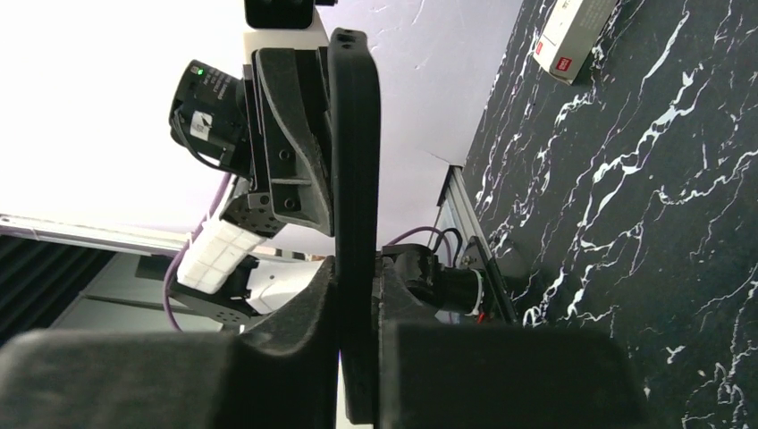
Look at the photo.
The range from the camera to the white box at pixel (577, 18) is 36.8 centimetres.
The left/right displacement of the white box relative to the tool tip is 20.2 centimetres right.
